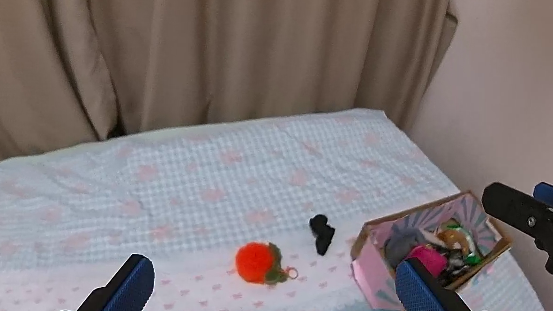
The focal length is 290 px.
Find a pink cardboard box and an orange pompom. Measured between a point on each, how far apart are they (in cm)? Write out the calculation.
Pink cardboard box: at (373, 273), depth ≈ 45.1 cm
Orange pompom: at (256, 258), depth ≈ 46.7 cm
Difference across the image ≈ 20.0 cm
Depth difference = 46.7 − 45.1 = 1.6 cm
Straight-line distance = √(difference across the image² + depth difference²) = √(20.0² + 1.6²) = 20.1 cm
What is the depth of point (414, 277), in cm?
9.0
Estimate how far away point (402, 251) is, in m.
0.489
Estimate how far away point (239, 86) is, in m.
0.749
